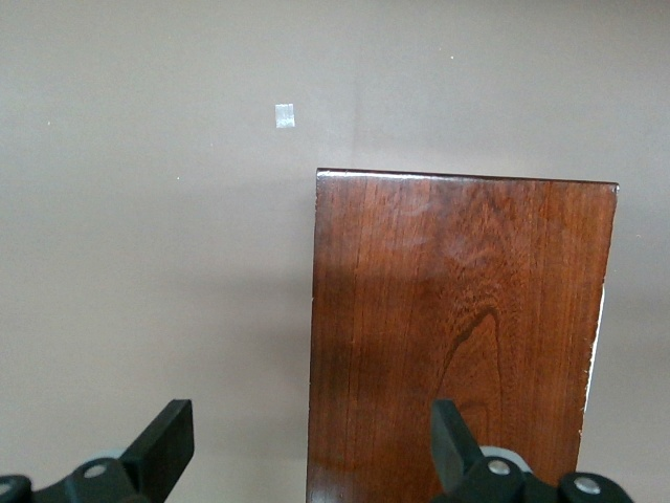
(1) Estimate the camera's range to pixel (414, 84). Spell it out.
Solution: Five hundred twenty-one millimetres
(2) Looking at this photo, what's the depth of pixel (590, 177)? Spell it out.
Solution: Five hundred forty-one millimetres
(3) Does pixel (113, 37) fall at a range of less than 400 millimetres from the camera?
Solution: No
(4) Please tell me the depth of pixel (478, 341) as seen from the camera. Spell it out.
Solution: Three hundred sixty-one millimetres
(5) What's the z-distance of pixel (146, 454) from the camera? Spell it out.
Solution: One hundred fifteen millimetres
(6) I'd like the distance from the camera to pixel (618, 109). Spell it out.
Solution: Five hundred twenty-six millimetres
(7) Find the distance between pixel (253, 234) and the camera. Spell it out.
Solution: Five hundred fifty-three millimetres
